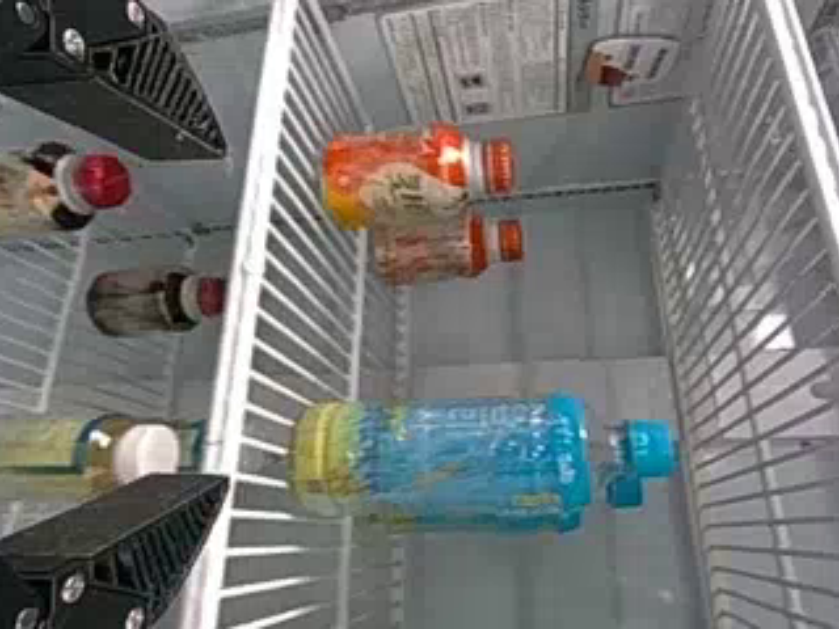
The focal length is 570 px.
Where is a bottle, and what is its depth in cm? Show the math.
Pixel: (30, 192)
Opposite edges: (34, 149), (46, 232)
Span in the image = sqrt((46 - 34)^2 + (232 - 149)^2) = 84 px
Actual span: about 5.7 cm
Distance = focal length * actual span / span in the image = 570 * 5.7 / 84 = 38.7 cm
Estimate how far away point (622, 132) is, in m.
0.54
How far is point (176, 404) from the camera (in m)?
0.65
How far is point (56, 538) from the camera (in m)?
0.12
